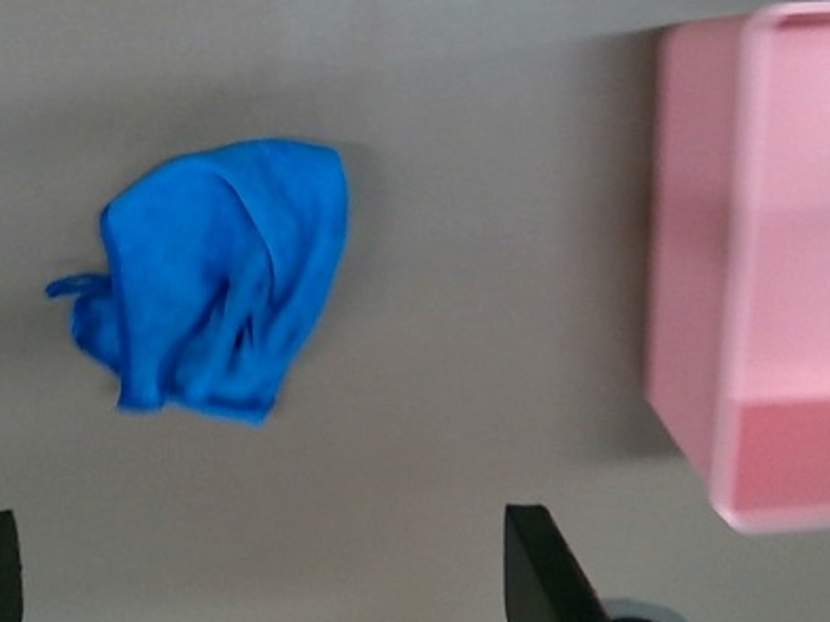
Query: Give me the side offset to the fabric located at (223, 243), measured from the fingertips. Tell me briefly.
Result: It comes to 33mm left.
Query: How much up or down, in tool terms, separates the jaws' aim from the fabric? Tell me briefly.
Result: Shift 21mm up to line up.
Query: Moving forward 400mm along where it's aimed, does the hand stay short of the fabric? Yes or no?
Result: no
